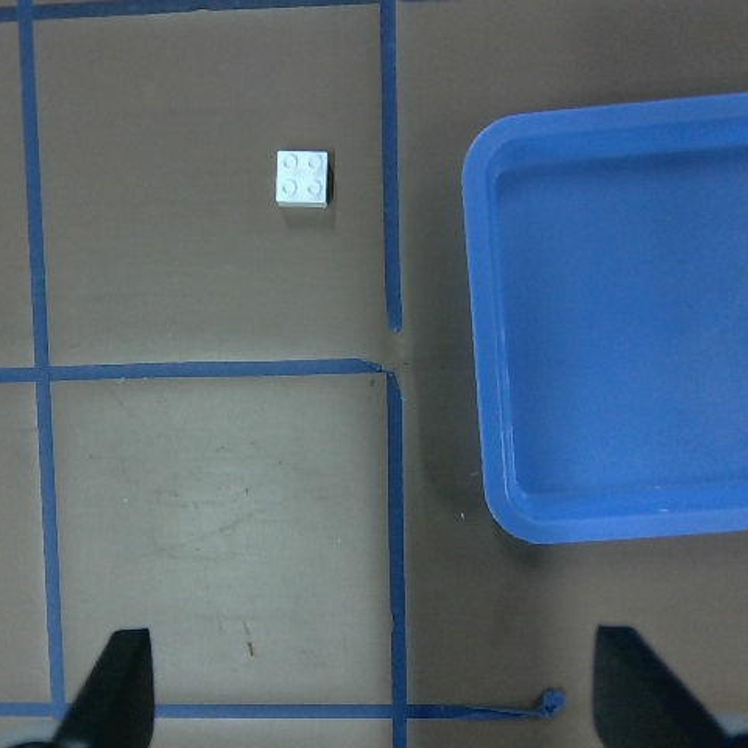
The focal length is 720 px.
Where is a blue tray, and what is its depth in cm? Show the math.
Position in the image: (639, 234)
Opposite edges: (636, 105), (665, 535)
Size in pixels = sqrt((665 - 636)^2 + (535 - 105)^2) = 431 px
Physical size: about 26.3 cm
Distance from the camera = focal length * physical size / size in pixels = 720 * 26.3 / 431 = 43.9 cm
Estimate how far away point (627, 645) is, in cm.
13.4
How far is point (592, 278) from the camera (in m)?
0.472
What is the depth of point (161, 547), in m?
0.503
